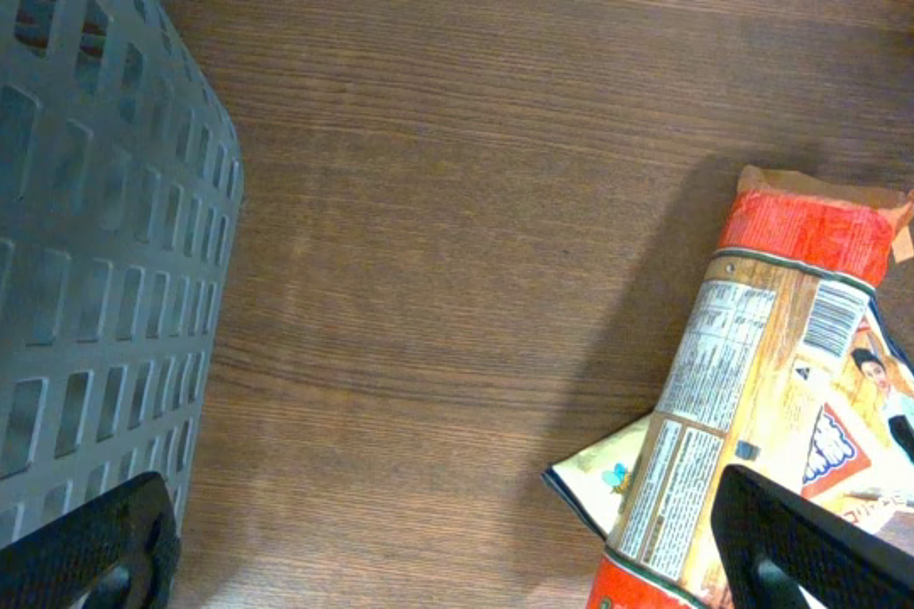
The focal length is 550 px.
Do we move right or left to line up with the grey slotted basket located at (41, 254)?
Left.

how far ahead along the gripper direction is the grey slotted basket located at (41, 254)
In millimeters, please.
About 86 millimeters.

